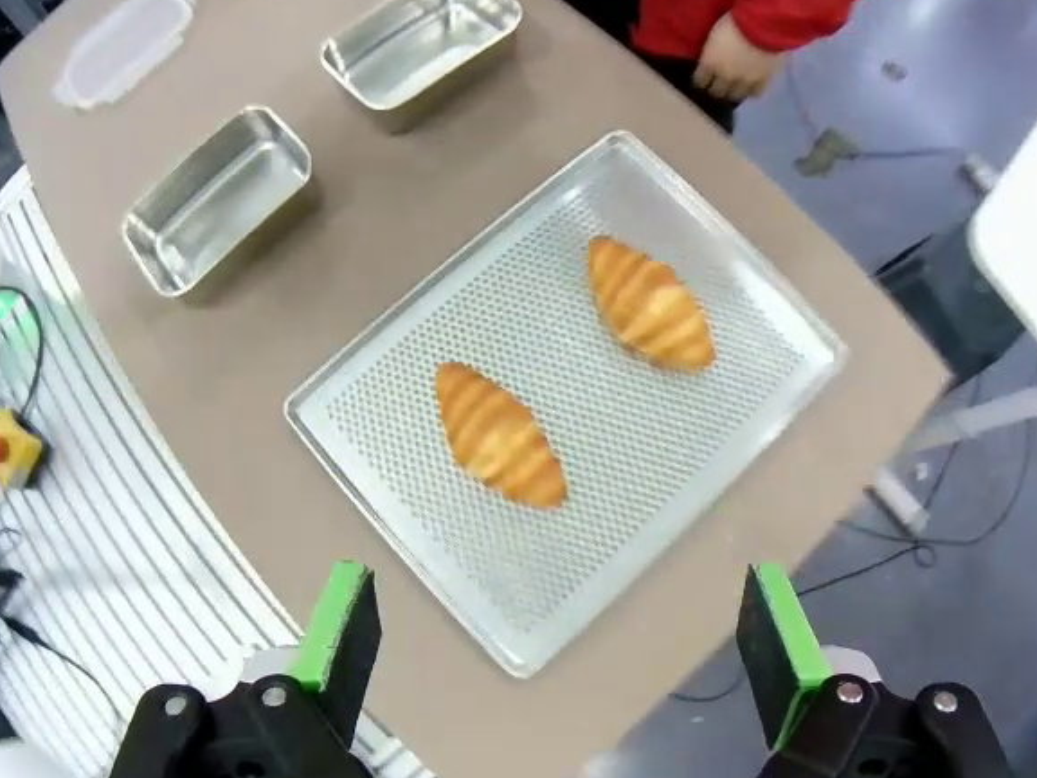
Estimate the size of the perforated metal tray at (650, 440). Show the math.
Physical span ≈ 41.1 cm
Edge pixels: (396, 550), (738, 235)
Span in the image = √((738 − 396)² + (550 − 235)²) = 465 px
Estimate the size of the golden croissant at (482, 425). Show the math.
Physical span ≈ 14.2 cm
Edge pixels: (435, 378), (560, 503)
Span in the image = √((560 − 435)² + (503 − 378)²) = 177 px
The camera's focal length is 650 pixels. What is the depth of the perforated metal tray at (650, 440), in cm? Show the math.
Depth = focal length × physical span ÷ span in the image = 650 × 41.1 ÷ 465 = 57.5 cm
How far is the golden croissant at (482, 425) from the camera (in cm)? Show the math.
Depth = focal length × physical span ÷ span in the image = 650 × 14.2 ÷ 177 = 52.1 cm
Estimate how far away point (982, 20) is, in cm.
183.0
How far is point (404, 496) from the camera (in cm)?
52.6
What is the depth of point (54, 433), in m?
0.66
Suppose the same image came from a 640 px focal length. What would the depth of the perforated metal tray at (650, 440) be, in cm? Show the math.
Depth = focal length × physical span ÷ span in the image = 640 × 41.1 ÷ 465 = 56.6 cm
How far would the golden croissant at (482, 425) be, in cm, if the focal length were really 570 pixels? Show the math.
Depth = focal length × physical span ÷ span in the image = 570 × 14.2 ÷ 177 = 45.7 cm
